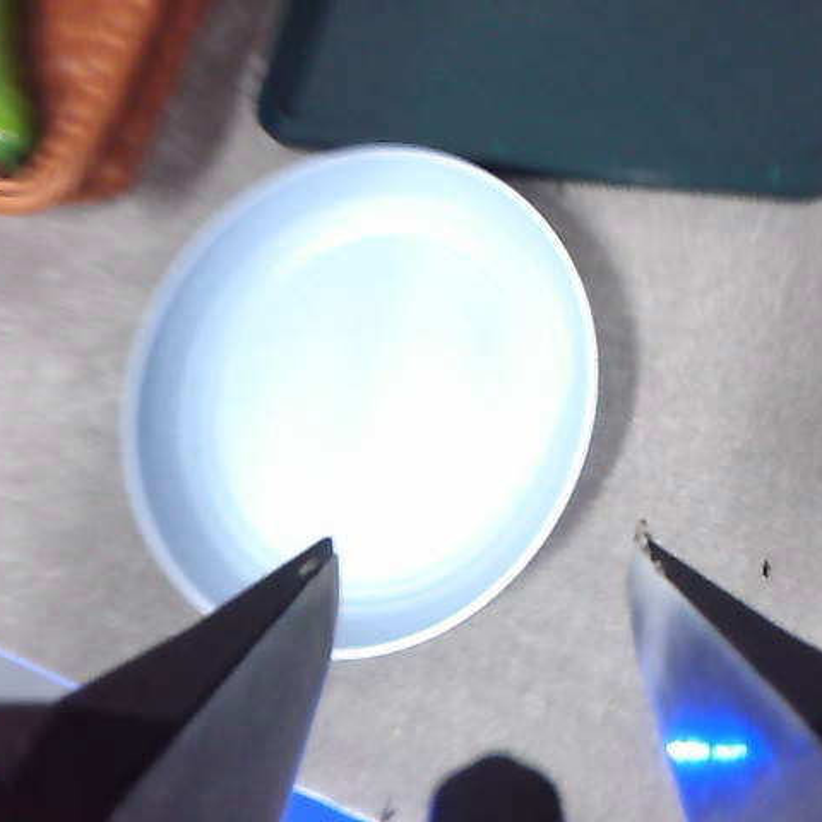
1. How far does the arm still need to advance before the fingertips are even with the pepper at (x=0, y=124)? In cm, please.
27.7 cm or so.
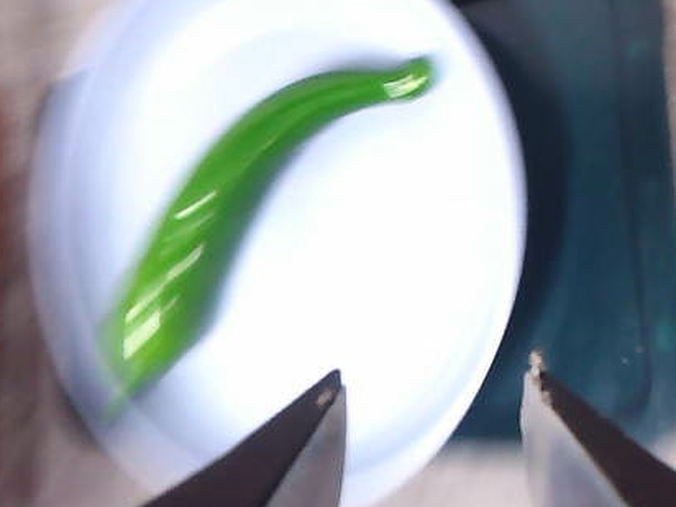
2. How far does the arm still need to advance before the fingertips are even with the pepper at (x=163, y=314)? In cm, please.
13.9 cm or so.
